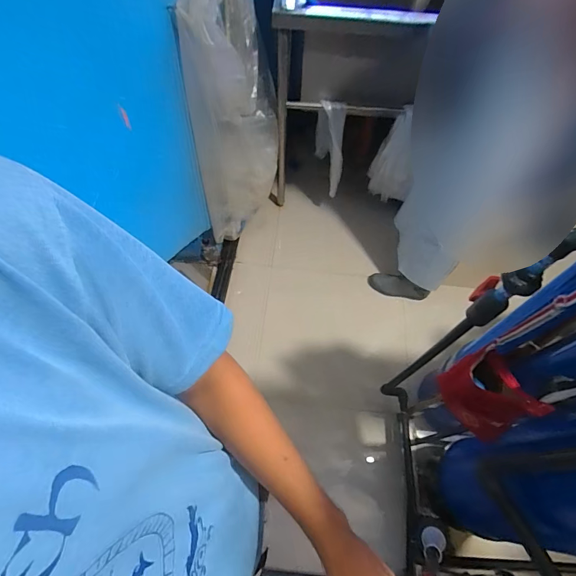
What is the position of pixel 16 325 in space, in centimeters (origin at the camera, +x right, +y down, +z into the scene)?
(-11.5, 1.6, 15.2)

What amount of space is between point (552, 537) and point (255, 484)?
0.700 meters

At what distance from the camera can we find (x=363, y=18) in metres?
1.000

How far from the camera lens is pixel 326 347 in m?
1.420

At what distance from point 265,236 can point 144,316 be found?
145.5 cm

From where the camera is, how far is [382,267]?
5.642 ft

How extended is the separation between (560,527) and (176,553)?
2.532 ft

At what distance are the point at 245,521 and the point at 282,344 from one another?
134.8 centimetres

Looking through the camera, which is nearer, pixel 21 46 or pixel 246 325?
pixel 21 46

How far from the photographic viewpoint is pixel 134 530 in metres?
0.207

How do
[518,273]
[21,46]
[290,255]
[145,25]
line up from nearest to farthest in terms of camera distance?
[518,273] → [145,25] → [21,46] → [290,255]

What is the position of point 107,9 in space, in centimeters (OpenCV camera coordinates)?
(-37.2, -57.3, 73.9)

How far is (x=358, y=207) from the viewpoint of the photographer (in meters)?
1.674

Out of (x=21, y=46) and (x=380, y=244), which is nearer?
(x=21, y=46)

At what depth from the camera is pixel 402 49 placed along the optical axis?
1.113m

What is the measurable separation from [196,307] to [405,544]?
3.923 ft

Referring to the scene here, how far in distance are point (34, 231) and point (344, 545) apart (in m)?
0.394

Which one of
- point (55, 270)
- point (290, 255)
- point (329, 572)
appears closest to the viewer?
point (55, 270)

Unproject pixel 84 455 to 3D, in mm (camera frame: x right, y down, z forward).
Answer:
(-99, 82, 175)

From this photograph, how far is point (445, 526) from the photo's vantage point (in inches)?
41.49

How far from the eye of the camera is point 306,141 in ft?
5.422

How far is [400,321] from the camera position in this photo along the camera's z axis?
1653 mm

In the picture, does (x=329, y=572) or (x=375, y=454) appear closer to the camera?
(x=329, y=572)
